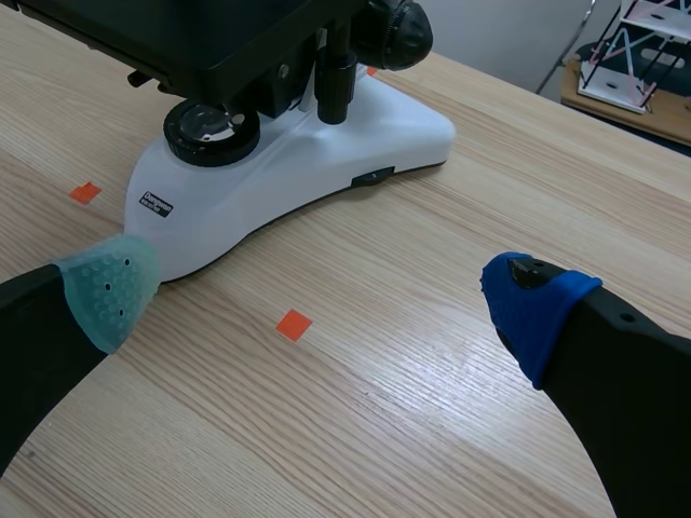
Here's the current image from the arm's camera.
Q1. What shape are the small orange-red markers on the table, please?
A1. They are roughly square.

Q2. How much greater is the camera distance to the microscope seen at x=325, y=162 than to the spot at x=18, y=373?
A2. 25.3 cm

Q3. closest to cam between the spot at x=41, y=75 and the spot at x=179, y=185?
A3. the spot at x=179, y=185

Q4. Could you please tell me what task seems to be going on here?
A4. The gripper appears to be positioned to work with or around a microscope on a table.

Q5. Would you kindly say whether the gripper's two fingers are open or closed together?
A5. The two fingers are wide open, with a gap between them.

